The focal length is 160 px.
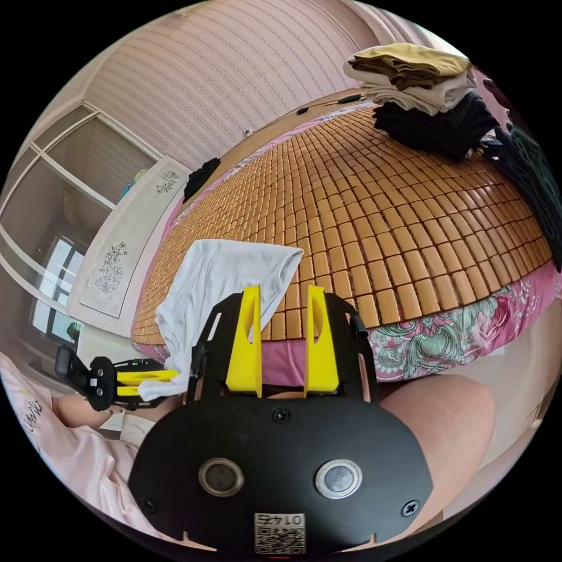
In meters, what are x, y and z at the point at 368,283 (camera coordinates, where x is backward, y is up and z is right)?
(-0.214, 0.004, 0.125)

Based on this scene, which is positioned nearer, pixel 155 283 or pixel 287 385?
pixel 287 385

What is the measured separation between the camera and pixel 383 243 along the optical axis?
222 millimetres

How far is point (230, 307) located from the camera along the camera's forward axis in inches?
3.74

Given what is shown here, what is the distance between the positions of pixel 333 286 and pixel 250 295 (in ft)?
0.57

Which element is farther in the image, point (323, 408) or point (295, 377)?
point (295, 377)

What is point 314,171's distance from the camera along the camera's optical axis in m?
0.40

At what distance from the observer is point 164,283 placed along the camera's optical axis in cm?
70.3

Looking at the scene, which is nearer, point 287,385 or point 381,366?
point 381,366

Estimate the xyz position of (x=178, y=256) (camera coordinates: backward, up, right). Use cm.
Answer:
(-74.6, 15.6, -53.4)

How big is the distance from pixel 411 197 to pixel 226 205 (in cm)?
67.2

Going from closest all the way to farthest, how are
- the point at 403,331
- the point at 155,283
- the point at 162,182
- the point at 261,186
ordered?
the point at 403,331 → the point at 261,186 → the point at 155,283 → the point at 162,182

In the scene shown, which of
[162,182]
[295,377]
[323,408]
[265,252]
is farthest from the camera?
[162,182]

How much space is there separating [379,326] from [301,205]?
308 millimetres

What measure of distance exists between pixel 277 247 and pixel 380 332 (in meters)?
0.24

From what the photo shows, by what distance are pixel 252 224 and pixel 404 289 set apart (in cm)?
40.3

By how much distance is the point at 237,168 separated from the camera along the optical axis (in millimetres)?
886

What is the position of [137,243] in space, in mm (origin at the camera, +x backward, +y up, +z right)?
(-1133, 395, -1323)

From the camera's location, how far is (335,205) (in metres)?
0.30

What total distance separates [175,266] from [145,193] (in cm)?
140.3

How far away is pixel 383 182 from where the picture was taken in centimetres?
25.9

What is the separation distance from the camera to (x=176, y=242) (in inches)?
34.65

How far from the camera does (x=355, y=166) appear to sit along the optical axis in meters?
0.32
